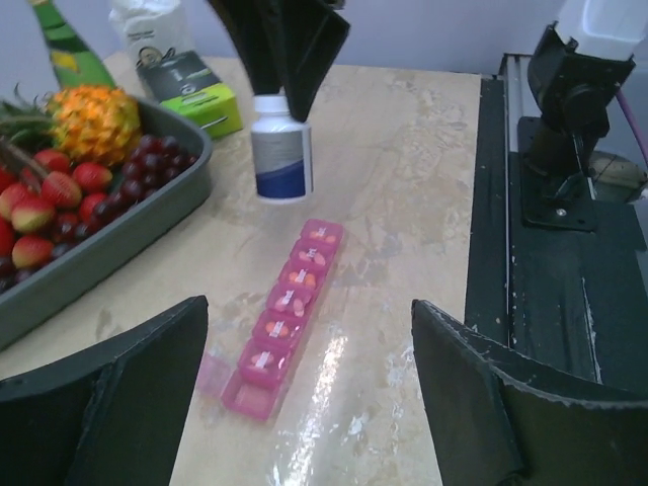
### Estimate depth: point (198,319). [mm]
141

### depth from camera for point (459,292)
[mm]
371

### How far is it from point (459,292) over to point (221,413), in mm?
234

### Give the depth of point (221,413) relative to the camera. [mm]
312

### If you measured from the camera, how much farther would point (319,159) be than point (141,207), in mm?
131

